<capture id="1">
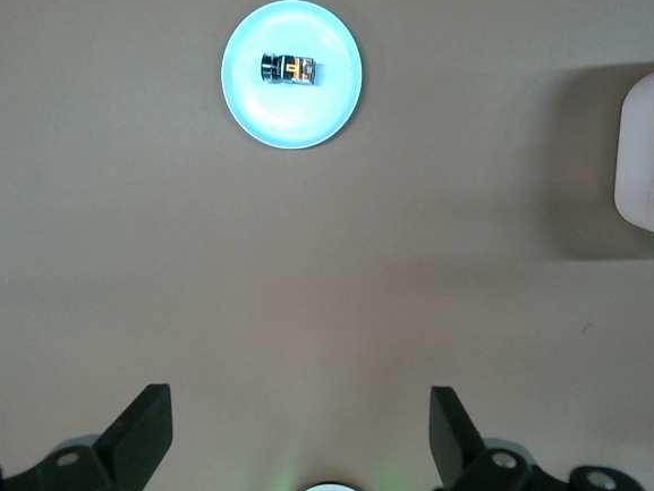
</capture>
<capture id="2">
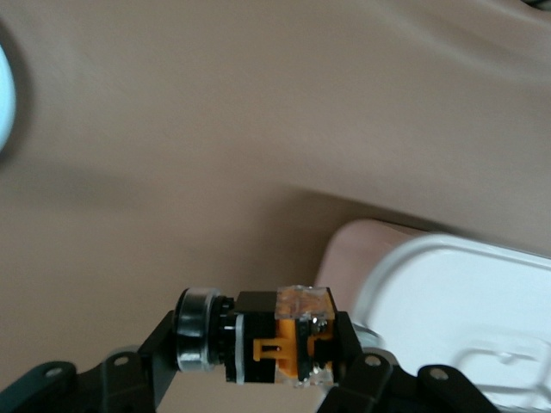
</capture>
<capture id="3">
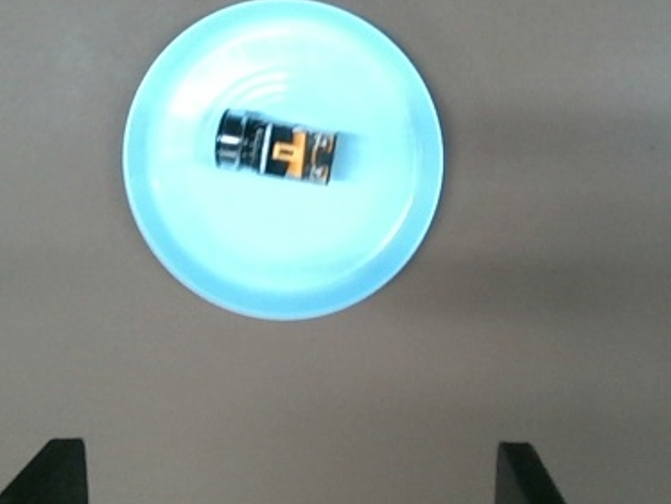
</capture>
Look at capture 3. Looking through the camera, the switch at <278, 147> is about 38 centimeters away.
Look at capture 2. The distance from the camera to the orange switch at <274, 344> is 13 centimeters.
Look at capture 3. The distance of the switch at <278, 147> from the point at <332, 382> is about 16 centimeters.
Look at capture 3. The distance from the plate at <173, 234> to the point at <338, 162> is 11 centimeters.
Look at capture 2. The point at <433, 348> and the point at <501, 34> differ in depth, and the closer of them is the point at <433, 348>.
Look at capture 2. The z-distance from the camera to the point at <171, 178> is 35 centimeters.
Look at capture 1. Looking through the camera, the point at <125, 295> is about 67 centimeters away.
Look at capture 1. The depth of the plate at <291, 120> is 59 centimeters.
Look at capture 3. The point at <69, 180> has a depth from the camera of 42 centimeters.
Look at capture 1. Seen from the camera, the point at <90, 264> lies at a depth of 66 centimeters.
